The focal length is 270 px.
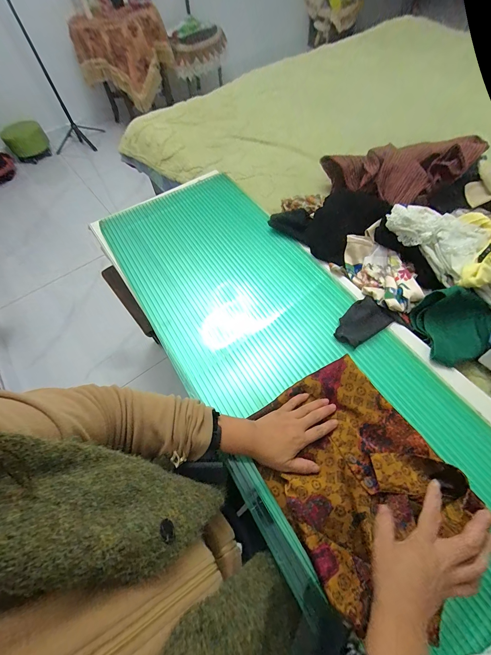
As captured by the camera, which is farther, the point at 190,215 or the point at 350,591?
the point at 190,215

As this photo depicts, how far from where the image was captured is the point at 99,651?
147mm

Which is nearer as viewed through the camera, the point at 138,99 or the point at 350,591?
the point at 350,591

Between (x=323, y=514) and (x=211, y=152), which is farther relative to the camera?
(x=211, y=152)

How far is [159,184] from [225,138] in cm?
35.0

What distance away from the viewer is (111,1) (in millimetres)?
1414

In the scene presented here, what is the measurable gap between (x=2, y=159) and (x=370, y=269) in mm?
1989

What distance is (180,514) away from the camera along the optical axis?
247mm

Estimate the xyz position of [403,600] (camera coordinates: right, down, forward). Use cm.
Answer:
(16.5, 28.6, 26.4)

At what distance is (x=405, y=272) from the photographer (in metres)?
0.606

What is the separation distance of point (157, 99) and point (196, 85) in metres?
0.381

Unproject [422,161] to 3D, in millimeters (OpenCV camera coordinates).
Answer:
(448, -416, 707)

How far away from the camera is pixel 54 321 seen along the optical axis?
134.7 cm

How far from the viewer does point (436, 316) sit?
55.3 cm

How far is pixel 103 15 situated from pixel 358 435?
5.776ft

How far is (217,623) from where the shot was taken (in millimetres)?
196

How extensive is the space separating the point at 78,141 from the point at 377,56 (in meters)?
1.659

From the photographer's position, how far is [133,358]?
136.5 cm

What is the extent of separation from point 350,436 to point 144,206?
777mm

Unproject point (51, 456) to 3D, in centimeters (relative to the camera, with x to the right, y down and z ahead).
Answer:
(-15.5, 10.4, 21.1)

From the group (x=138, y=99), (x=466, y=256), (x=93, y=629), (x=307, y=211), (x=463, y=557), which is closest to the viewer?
(x=93, y=629)

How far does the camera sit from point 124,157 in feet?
3.849

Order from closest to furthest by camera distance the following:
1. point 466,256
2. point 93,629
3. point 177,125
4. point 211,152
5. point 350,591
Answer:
point 93,629
point 350,591
point 466,256
point 211,152
point 177,125
